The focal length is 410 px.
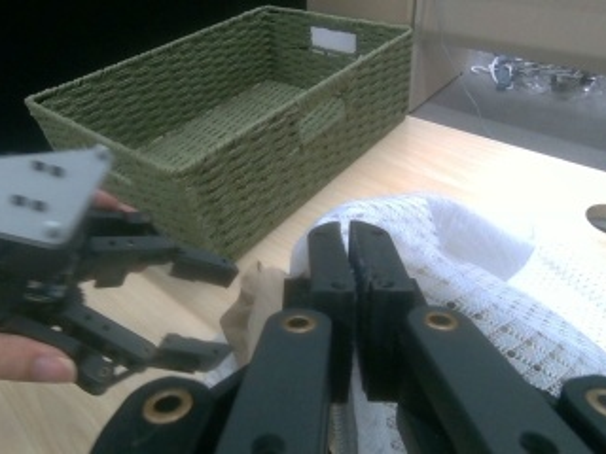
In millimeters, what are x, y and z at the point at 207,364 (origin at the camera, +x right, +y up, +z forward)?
(-54, -78, 234)

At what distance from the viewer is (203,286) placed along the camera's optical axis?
1.256 feet

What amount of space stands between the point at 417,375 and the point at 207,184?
294mm

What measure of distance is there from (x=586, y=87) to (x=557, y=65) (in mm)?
658

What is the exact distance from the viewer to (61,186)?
175mm

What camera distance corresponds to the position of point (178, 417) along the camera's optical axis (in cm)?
5.4

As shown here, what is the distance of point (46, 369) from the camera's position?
0.18m

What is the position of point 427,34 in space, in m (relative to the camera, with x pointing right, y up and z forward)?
(0.484, 0.750, 1.594)

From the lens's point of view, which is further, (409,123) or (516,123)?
(516,123)

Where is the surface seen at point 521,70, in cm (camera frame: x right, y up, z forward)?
(105.0, 75.0, 195.3)

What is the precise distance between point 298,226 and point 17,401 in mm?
278

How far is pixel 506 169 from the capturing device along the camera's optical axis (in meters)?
0.47

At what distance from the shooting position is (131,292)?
384 mm

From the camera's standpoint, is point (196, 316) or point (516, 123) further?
point (516, 123)

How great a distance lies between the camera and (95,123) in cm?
49.6

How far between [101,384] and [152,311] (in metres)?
0.17

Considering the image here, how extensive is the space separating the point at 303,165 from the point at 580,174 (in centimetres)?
31.1

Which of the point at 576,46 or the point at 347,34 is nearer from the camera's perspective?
the point at 347,34

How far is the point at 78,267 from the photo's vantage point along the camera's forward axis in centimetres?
21.8

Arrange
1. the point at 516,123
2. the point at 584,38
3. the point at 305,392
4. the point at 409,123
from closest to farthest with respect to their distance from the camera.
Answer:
the point at 305,392 < the point at 409,123 < the point at 584,38 < the point at 516,123

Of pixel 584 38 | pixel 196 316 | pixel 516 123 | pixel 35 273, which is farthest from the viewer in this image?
pixel 516 123

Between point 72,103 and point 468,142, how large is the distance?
1.562ft

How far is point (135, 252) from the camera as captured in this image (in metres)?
0.24
